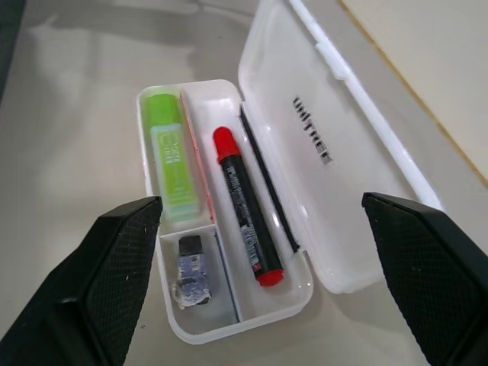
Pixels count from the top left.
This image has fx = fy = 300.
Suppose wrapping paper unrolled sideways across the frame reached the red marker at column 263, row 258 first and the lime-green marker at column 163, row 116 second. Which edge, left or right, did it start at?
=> right
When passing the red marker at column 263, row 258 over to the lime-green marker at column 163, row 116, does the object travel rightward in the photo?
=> no
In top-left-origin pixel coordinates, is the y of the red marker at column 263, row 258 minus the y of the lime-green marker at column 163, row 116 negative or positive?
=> positive
